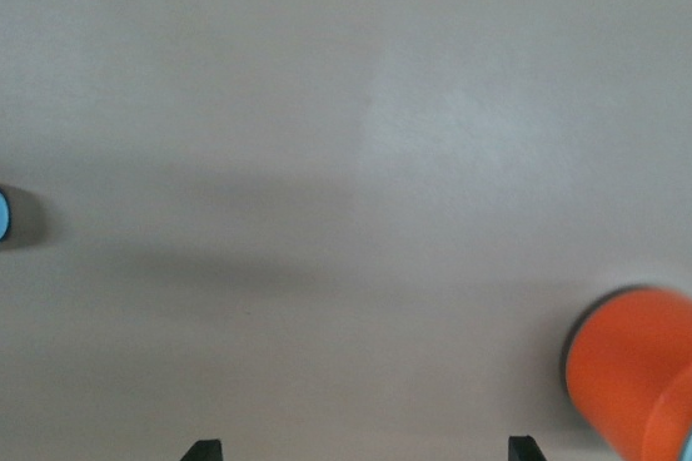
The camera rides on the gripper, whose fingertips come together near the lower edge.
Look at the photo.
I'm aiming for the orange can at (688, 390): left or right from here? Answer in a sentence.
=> With respect to the fingers, the orange can at (688, 390) is located on the right.
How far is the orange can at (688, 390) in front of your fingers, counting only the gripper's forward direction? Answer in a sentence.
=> The gripper's remaining advance to be level with the orange can at (688, 390) is 0.210 meters.
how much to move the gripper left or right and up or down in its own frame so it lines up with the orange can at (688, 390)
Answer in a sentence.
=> In the tool frame, pointing the fingers straight at the orange can at (688, 390) calls for a shift of 0.244 meters right and 0.063 meters down.
